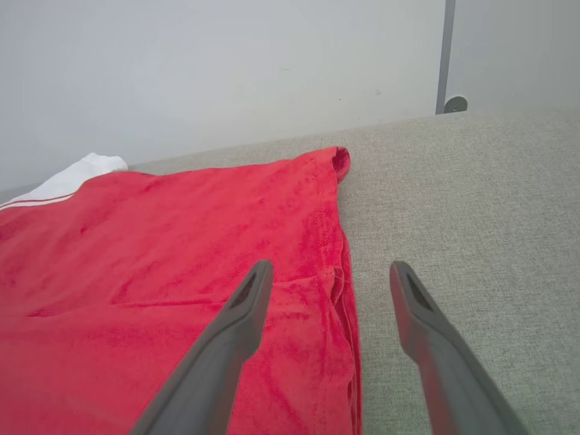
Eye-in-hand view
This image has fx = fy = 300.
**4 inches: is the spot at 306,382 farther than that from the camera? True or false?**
True

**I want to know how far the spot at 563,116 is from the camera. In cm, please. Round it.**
28

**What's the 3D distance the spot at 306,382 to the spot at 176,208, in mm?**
205

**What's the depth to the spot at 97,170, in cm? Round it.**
41

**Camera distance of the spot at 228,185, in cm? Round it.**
30

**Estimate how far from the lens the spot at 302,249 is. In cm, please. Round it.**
22

